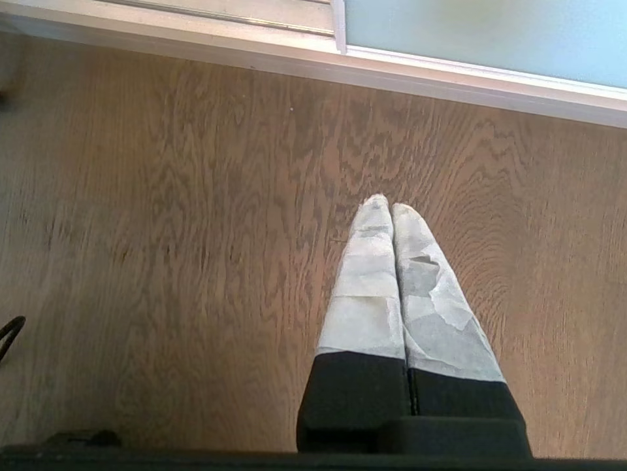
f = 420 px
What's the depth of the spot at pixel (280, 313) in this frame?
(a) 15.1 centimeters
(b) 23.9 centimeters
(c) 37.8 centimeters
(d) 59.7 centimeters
d
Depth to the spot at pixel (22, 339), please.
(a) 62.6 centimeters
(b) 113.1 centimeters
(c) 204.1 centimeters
a
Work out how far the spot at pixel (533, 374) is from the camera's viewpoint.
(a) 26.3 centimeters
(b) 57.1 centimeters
b
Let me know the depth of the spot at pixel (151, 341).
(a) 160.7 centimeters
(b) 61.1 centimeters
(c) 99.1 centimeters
b
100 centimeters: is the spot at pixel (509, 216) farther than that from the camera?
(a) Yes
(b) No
b
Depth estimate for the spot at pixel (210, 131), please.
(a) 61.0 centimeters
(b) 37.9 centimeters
a
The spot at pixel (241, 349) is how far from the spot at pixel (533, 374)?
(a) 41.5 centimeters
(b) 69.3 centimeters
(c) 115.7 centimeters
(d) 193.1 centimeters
a
